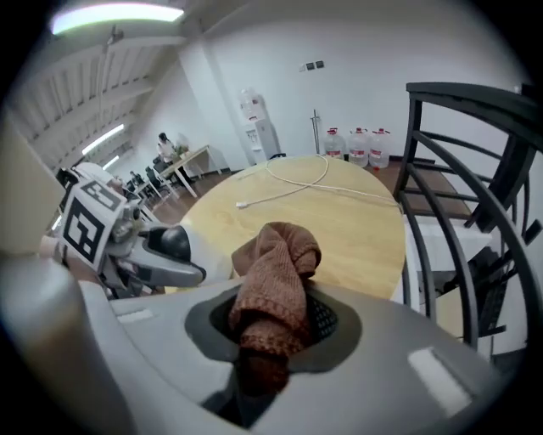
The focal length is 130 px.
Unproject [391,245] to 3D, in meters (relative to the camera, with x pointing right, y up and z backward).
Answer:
(0.173, -0.046, -0.150)

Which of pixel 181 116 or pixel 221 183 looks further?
pixel 181 116

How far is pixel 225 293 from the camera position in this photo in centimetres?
7.3

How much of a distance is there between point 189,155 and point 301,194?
263.6 centimetres

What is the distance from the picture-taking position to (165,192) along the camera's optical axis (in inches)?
122.09

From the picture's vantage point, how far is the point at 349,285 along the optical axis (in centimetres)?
13.7

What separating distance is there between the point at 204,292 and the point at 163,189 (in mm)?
4502

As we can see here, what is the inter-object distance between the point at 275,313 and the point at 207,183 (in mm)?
3029

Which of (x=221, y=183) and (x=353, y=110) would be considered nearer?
(x=221, y=183)

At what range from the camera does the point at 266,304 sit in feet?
0.210

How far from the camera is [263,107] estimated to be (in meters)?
1.551

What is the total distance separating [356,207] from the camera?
0.222 metres

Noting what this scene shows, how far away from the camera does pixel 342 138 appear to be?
1486 millimetres

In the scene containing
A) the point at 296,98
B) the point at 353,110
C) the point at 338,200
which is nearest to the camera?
the point at 338,200

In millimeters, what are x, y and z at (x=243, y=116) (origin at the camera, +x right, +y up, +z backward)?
(-452, 1414, -1580)

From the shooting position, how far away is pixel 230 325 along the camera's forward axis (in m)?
0.064

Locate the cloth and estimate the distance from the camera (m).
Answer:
[273, 284], 0.074 m

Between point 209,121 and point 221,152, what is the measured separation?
614 mm
